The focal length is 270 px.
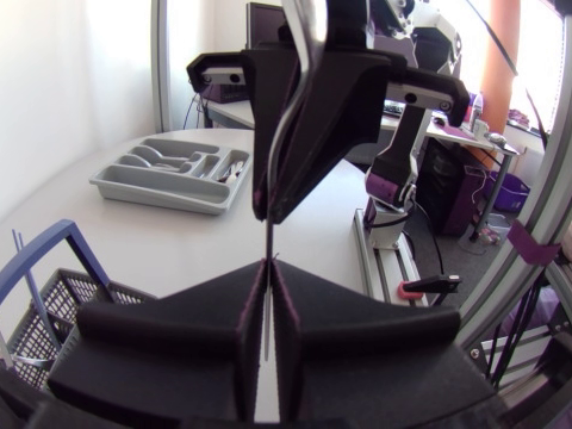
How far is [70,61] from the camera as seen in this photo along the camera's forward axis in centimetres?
57.2

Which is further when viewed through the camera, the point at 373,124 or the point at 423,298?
the point at 423,298

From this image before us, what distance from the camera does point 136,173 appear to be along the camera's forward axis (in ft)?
1.90

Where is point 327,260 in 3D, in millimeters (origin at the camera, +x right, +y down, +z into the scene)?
(73, 81, 468)

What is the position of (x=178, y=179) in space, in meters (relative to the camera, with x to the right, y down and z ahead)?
(-0.246, -0.078, 0.578)

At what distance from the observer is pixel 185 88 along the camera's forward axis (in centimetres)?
146.6

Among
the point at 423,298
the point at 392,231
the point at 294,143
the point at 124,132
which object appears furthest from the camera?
the point at 124,132

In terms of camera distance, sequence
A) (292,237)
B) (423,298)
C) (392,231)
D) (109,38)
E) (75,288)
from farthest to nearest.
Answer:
1. (109,38)
2. (292,237)
3. (392,231)
4. (423,298)
5. (75,288)

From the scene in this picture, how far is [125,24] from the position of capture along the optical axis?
0.78 meters

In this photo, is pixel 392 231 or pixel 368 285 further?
pixel 392 231

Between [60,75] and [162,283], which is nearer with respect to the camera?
[162,283]

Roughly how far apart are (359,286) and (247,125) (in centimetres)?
91.5

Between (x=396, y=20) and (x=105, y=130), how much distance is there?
1082 mm

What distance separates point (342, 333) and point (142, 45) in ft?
4.59

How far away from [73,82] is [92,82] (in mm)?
104

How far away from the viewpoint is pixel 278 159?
93 millimetres

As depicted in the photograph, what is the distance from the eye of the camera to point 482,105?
1.48 m

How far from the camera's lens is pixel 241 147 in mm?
853

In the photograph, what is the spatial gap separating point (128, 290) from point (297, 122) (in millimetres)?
244

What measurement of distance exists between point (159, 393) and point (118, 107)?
3.987 ft

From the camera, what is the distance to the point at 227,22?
5.766ft

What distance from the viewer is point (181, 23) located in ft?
4.08

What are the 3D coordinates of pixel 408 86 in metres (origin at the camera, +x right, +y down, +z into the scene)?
(0.062, -0.062, 0.114)
